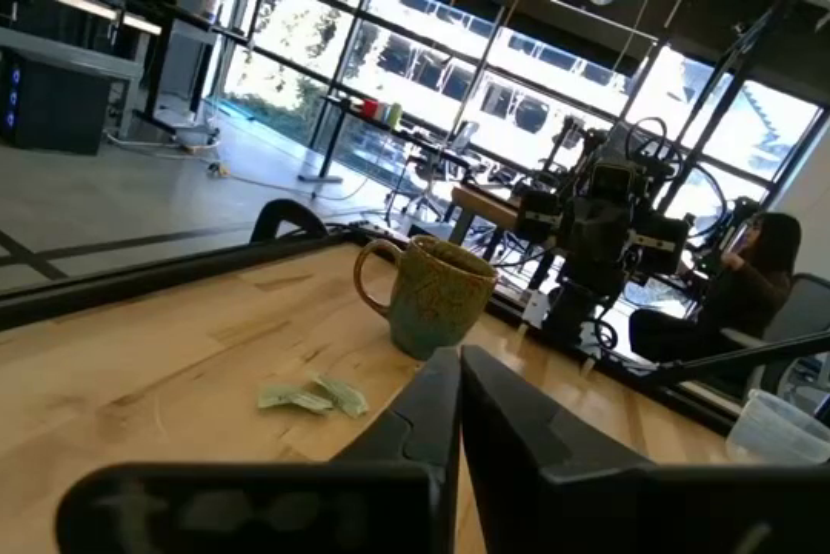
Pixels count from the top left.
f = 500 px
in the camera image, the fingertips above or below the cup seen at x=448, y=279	below
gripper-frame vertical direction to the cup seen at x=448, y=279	down
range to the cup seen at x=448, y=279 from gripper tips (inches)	15.3
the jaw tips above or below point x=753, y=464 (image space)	above
